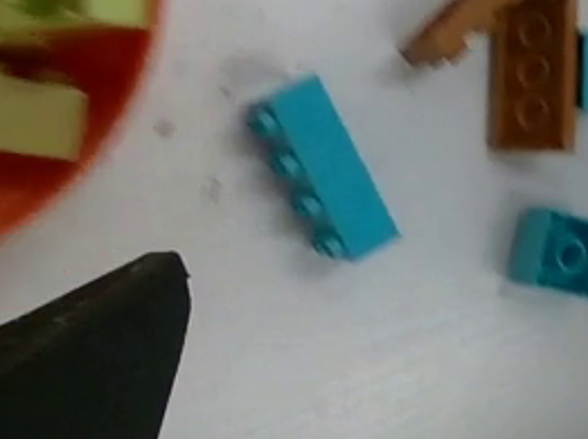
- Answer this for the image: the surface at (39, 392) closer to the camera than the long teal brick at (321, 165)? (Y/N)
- Y
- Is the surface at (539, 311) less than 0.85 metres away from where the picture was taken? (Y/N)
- Y
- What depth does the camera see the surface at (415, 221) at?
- 0.338 metres
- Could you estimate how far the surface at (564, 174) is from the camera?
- 0.354 metres
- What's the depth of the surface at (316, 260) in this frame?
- 0.329 metres
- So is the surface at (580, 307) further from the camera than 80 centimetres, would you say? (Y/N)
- N
